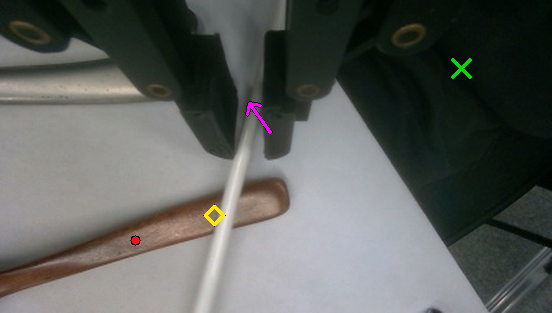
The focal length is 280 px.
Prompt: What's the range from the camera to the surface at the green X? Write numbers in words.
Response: Seventeen centimetres.

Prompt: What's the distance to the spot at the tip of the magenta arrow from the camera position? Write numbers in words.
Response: Ten centimetres.

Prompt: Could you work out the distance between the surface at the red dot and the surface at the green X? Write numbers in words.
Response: Twenty centimetres.

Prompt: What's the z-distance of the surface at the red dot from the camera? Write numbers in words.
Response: Ten centimetres.

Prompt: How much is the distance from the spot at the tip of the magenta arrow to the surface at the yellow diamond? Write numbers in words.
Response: Five centimetres.

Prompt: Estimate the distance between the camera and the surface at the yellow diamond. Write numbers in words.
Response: Eleven centimetres.

